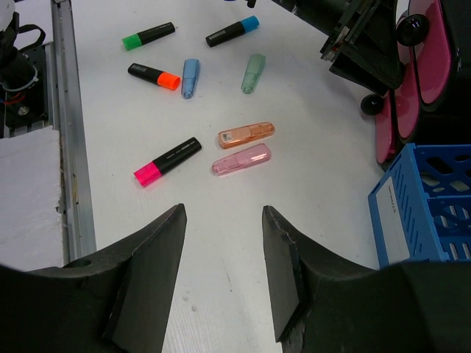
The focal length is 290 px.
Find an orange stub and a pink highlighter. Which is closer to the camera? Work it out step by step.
Orange stub: at (167, 80), depth ≈ 49.5 cm
Pink highlighter: at (259, 154), depth ≈ 41.3 cm
Compare the depths: 41.3 < 49.5
Answer: pink highlighter
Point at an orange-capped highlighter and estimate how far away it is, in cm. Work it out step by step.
Location: (238, 136)
Endpoints: (218, 141), (274, 126)
Apparent size = √((274 - 218)² + (141 - 126)²) = 58 px
Real size ≈ 8.7 cm
Distance from the camera = focal length · real size / apparent size = 290 · 8.7 / 58 = 43.5 cm
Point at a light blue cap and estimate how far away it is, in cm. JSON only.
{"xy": [192, 64], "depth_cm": 50.7}
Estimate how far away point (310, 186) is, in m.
0.40
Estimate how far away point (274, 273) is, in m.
0.11
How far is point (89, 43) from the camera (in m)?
0.58
